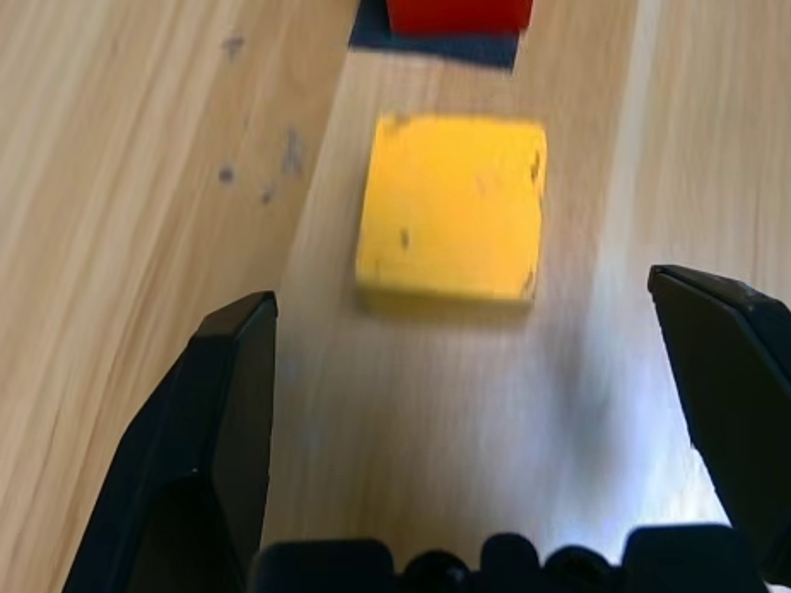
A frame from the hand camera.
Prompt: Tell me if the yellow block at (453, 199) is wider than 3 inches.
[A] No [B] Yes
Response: [A]

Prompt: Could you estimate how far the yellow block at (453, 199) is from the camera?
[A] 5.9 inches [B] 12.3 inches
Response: [A]

